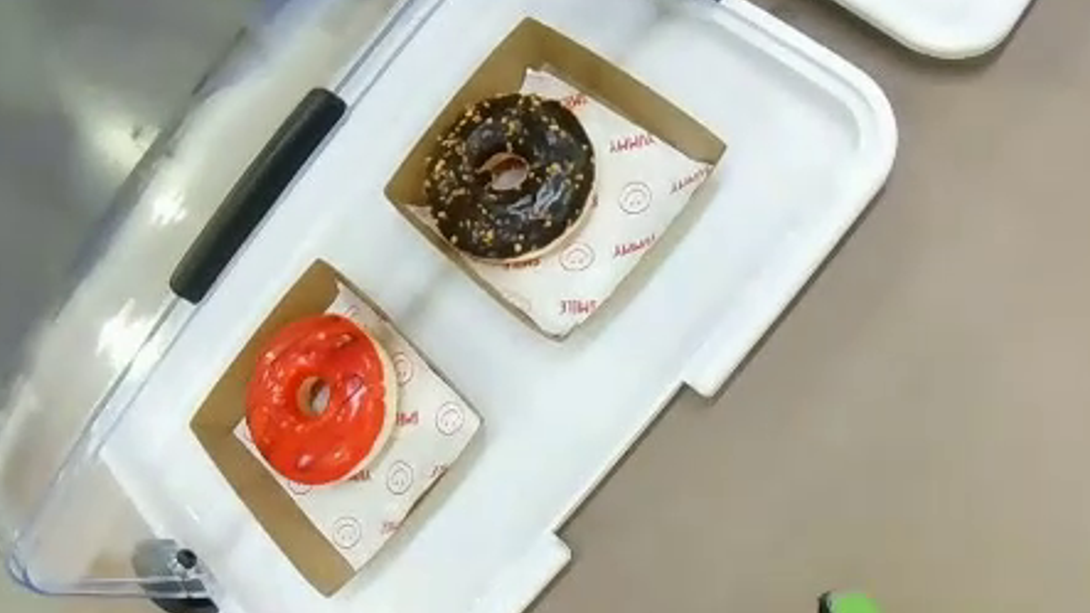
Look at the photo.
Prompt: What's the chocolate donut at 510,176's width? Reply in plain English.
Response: Around 91 mm, I'd say.

